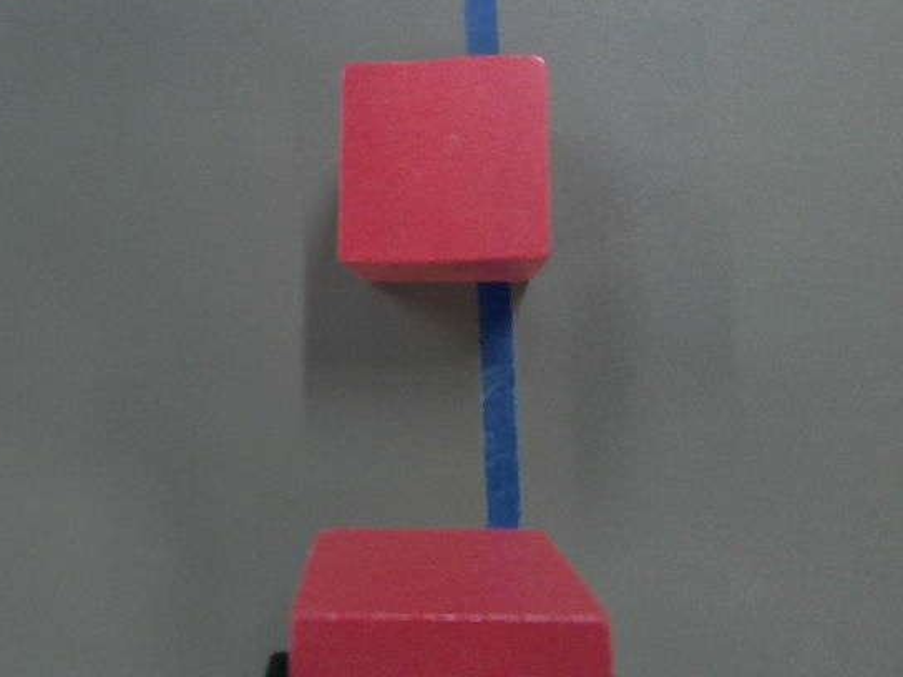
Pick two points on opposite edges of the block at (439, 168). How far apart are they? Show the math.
Real size ≈ 5.0 cm
Edge pixels: (341, 168), (550, 168)
Apparent size = 550 − 341 = 209 px
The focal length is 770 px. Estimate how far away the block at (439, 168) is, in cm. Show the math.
Distance = focal length × real size ÷ apparent size = 770 × 5.0 ÷ 209 = 18.4 cm
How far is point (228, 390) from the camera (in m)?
0.235
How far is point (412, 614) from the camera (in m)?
0.125
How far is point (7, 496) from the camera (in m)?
0.240
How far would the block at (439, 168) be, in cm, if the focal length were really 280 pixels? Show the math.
Distance = focal length × real size ÷ apparent size = 280 × 5.0 ÷ 209 = 6.7 cm
